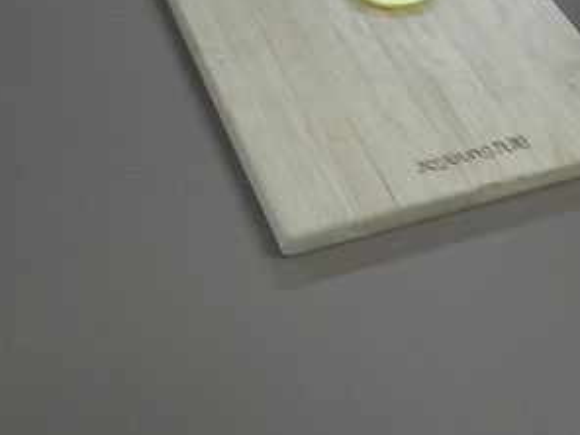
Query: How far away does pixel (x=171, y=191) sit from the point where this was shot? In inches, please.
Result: 19.9
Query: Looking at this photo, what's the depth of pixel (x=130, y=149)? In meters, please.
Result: 0.523
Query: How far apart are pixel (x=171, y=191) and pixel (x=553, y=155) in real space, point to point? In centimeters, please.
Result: 21.4
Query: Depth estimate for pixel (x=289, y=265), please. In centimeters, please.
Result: 47.3
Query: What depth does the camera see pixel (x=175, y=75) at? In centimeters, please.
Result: 56.6
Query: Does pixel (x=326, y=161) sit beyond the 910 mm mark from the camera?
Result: No.
